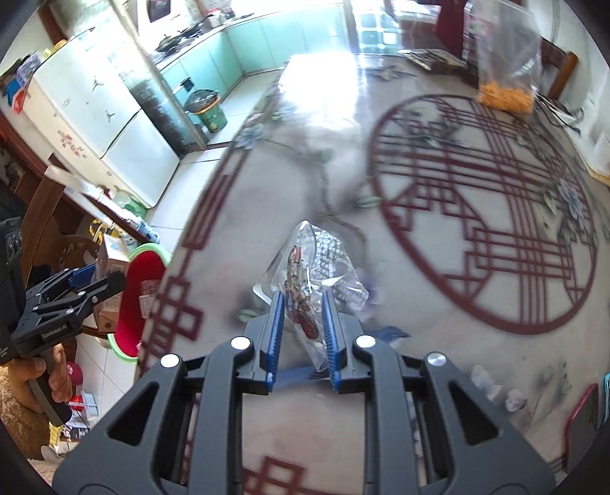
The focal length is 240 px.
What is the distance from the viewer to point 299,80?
1.433 ft

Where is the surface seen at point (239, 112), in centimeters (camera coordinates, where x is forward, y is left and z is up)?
(184.8, 57.7, 114.7)

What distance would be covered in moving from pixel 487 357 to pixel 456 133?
1.018ft

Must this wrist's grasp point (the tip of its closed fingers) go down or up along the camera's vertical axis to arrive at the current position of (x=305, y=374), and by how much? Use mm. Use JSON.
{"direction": "down", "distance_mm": 88}

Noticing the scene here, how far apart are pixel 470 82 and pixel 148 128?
1837 millimetres

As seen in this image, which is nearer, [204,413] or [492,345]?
[204,413]

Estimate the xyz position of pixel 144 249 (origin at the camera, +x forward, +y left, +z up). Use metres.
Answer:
(0.408, 0.333, -0.023)

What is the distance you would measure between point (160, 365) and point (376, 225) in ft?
0.749

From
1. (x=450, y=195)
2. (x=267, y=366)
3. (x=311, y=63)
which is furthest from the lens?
(x=311, y=63)

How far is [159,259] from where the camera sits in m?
0.405

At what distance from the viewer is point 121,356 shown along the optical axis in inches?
11.64

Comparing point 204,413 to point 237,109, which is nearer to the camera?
point 204,413

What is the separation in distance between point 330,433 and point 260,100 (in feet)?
1.797

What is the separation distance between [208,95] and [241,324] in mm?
1984

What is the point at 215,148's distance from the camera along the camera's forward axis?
1649 mm

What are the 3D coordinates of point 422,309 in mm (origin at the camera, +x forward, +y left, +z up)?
(192, -110, -66)

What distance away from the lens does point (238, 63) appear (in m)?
2.125

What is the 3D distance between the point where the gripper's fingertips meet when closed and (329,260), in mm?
28

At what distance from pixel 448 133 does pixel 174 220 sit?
5.102ft

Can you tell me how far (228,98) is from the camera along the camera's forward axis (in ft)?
6.848

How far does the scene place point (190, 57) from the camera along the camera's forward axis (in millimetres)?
1447

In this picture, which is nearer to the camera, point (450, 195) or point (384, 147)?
point (450, 195)

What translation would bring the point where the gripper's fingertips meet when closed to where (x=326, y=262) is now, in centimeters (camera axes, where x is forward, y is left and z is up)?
(0.2, -1.1, 2.3)

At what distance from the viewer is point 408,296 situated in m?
0.201

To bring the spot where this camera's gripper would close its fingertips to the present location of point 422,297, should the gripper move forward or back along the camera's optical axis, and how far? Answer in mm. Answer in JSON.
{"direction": "forward", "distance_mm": 68}

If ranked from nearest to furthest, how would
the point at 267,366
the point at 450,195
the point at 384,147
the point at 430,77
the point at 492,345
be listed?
the point at 267,366
the point at 492,345
the point at 450,195
the point at 384,147
the point at 430,77

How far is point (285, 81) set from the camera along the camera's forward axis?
0.449 m
